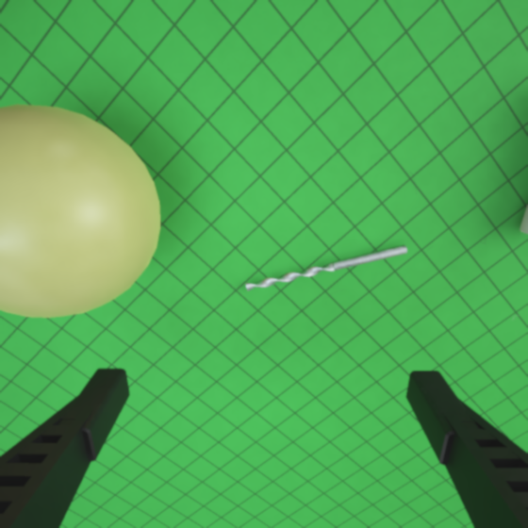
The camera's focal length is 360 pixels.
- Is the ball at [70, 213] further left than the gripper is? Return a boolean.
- True
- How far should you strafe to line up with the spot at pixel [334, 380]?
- 3 centimeters to the right.
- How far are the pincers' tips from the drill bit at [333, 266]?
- About 5 centimeters from the drill bit at [333, 266].
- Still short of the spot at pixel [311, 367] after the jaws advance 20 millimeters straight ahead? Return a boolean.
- True
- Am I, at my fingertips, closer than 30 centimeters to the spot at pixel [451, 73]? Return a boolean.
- True
